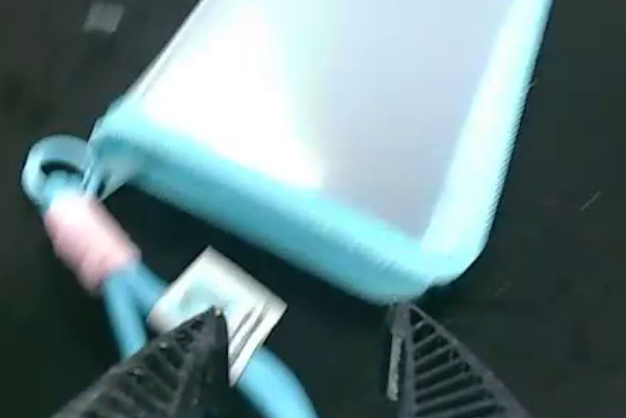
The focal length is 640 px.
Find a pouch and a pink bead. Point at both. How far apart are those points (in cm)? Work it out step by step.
Pouch: pixel (342, 129), depth ≈ 23.9 cm
Pink bead: pixel (84, 240), depth ≈ 19.7 cm
Difference in the image plane ≈ 9.2 cm
Depth difference = 23.9 - 19.7 = 4.2 cm
Distance = √(difference in the image plane² + depth difference²) = √(9.2² + 4.2²) = 10.1 cm
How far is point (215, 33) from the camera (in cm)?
24.5
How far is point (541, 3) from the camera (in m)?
0.283
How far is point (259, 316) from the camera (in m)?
0.204
